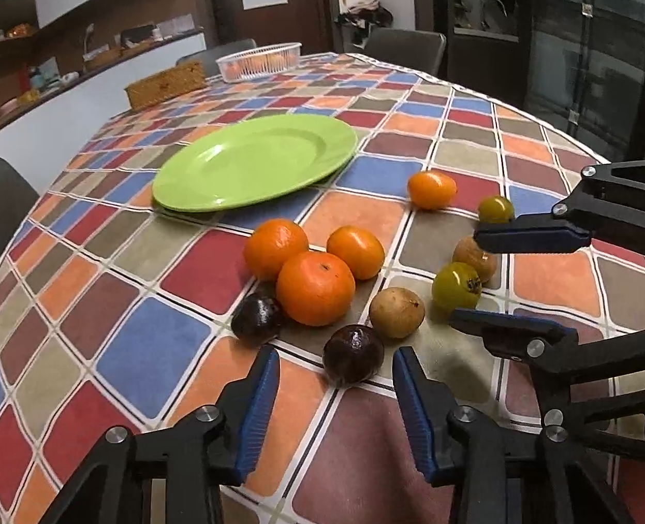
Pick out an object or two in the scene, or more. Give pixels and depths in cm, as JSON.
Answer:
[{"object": "green plate", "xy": [256, 160], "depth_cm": 32.8}, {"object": "dark purple fruit", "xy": [354, 353], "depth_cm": 13.7}, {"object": "tablecloth", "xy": [142, 351], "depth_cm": 17.0}]

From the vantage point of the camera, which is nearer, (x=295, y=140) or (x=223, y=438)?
(x=223, y=438)

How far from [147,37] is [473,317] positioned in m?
2.302

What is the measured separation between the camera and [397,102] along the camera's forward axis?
457 millimetres

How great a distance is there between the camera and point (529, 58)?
0.987 meters

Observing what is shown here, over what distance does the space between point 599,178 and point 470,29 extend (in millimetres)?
2373

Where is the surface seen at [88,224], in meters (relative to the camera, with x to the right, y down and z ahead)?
(-0.281, -0.047, 0.304)

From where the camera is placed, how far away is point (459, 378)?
5.39 inches

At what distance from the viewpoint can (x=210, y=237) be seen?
242mm

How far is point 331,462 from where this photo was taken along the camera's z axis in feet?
0.385

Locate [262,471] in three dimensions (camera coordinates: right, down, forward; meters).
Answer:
(-0.027, 0.091, 0.116)

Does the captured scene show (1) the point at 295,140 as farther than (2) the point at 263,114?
No

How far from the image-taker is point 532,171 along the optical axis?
0.275 meters

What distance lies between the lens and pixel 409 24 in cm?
156.2

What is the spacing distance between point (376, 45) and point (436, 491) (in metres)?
1.035

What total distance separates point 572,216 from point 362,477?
14.2 centimetres

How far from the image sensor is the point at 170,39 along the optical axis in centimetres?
140.0

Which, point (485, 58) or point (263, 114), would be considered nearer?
point (263, 114)
